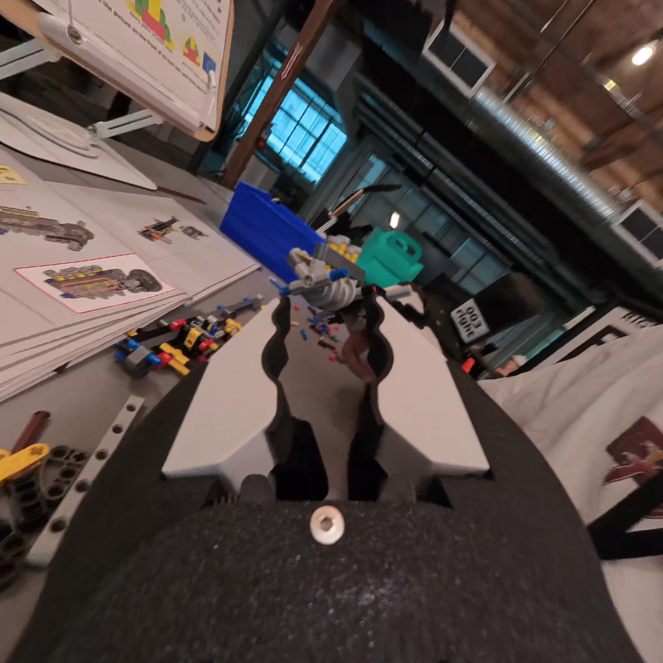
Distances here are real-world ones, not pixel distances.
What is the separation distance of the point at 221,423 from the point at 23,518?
10.8 cm

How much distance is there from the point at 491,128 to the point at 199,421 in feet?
13.691

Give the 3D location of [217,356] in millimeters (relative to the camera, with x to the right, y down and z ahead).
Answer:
(-39, 9, 96)

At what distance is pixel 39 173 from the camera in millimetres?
303

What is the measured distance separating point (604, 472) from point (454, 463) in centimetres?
32.1

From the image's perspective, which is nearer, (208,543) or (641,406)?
(208,543)

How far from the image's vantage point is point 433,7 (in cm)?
65.9

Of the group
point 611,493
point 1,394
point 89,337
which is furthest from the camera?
point 611,493

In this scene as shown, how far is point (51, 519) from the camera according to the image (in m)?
0.111

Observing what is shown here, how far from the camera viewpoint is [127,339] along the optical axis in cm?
20.6

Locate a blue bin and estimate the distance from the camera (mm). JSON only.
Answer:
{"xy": [261, 229], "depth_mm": 548}

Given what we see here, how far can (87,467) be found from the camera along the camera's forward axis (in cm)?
13.0

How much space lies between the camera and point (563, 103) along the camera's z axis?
10.635 ft

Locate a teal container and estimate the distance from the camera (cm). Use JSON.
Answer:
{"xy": [391, 258], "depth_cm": 142.2}

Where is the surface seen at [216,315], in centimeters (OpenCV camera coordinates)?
(-12.5, -1.8, 30.2)

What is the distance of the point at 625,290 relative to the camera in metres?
4.401

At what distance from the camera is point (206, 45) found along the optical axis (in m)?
0.430

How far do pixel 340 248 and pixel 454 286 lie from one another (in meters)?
1.505

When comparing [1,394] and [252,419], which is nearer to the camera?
[252,419]

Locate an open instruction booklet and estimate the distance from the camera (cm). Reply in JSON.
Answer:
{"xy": [89, 280], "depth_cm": 22.2}
